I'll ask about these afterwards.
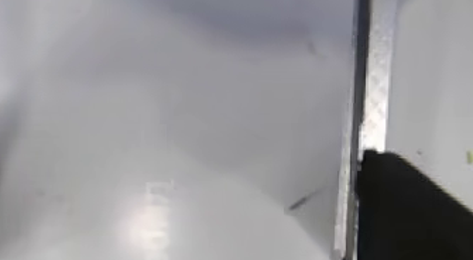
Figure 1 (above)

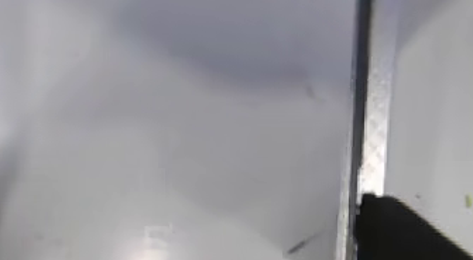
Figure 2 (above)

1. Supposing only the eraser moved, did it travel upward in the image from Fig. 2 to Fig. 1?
yes
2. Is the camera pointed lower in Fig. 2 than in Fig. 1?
no
